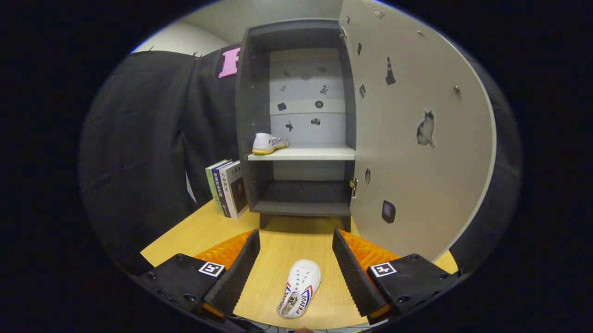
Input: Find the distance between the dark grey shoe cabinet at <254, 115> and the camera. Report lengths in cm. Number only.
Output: 46.4
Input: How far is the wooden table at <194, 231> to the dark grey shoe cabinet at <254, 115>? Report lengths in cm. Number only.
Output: 55.7
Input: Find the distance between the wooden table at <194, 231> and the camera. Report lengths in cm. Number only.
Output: 45.3
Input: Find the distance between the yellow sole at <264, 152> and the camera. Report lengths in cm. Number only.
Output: 42.7
